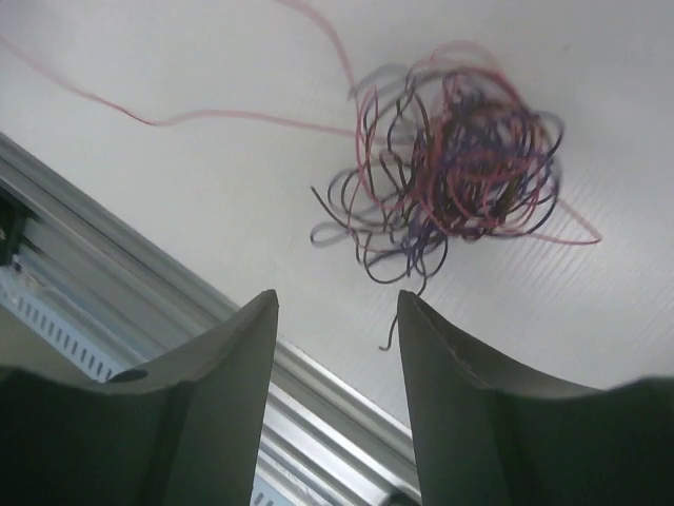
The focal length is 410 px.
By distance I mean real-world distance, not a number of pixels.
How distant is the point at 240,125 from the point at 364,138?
9.7 cm

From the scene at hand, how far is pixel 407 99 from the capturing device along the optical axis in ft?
0.90

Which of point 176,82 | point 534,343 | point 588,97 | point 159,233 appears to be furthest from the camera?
point 159,233

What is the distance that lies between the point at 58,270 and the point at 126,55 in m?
0.21

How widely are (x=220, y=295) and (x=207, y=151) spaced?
11.7 centimetres

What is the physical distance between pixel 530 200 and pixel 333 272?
0.469 feet

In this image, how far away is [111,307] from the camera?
0.38 meters

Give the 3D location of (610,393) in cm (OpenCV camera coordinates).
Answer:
(2.6, 1.4, 3.9)

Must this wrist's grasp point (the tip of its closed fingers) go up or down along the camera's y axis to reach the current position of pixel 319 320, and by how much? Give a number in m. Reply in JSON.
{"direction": "down", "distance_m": 0.036}

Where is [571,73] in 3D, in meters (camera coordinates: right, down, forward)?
(0.139, -0.106, 0.246)

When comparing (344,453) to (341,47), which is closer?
(341,47)

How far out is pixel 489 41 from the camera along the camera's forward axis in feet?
0.84

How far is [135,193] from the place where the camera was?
35.0cm

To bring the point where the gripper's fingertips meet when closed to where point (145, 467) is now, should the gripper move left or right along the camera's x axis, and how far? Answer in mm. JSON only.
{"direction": "left", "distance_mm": 26}

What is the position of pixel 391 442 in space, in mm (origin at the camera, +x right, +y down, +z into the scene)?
(40, 149, 320)

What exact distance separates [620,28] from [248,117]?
242mm

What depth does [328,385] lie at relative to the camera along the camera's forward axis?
0.33 metres

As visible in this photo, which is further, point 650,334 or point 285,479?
point 285,479

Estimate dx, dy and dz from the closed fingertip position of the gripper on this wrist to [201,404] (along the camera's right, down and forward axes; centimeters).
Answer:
(-2.2, 0.8, -8.0)

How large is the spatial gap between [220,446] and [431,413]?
48mm

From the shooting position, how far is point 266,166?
31.0cm

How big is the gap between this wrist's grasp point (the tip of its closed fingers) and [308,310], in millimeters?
176

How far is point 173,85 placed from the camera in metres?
0.32

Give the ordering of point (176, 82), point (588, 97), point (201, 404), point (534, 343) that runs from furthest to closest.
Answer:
point (176, 82), point (534, 343), point (588, 97), point (201, 404)

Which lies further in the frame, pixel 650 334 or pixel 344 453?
pixel 344 453

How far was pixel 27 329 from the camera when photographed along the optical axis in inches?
16.75

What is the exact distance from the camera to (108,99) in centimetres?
34.1
